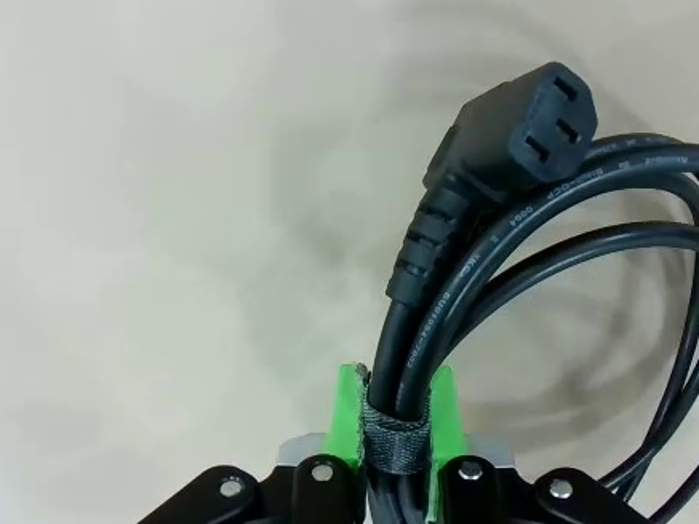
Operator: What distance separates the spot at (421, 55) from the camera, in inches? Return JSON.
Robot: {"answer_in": 6.5}
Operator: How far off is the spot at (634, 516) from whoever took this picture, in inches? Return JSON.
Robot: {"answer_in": 3.4}
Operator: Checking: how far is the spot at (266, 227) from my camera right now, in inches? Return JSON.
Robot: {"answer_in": 7.4}
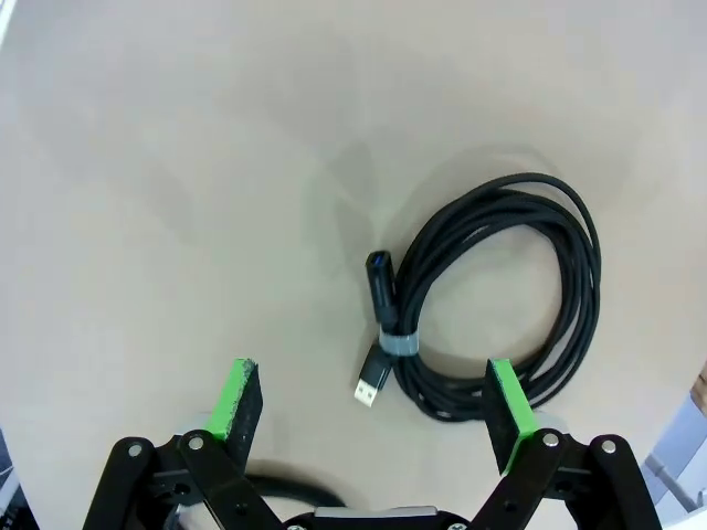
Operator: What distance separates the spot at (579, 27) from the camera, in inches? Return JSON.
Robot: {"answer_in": 6.4}
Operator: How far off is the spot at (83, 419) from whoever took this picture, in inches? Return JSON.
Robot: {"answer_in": 8.0}
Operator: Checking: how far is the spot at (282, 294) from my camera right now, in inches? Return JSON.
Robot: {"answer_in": 7.6}
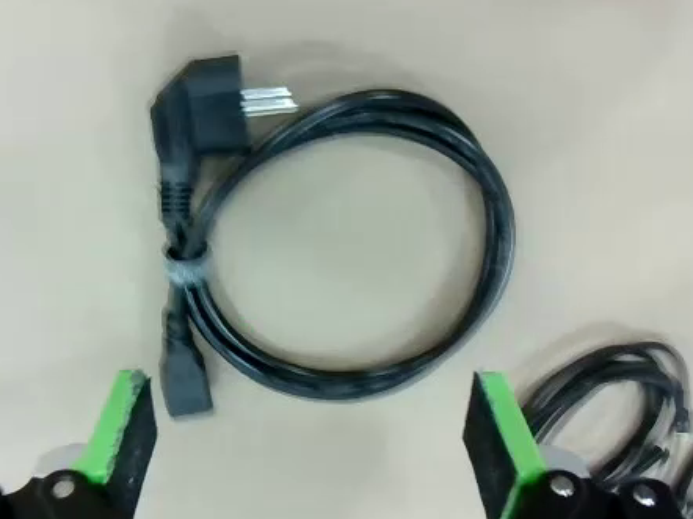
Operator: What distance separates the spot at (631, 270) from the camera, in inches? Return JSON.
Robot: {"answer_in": 11.4}
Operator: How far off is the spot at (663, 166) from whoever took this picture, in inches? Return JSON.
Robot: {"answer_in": 10.4}
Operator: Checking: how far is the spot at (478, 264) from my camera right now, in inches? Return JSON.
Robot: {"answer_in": 10.5}
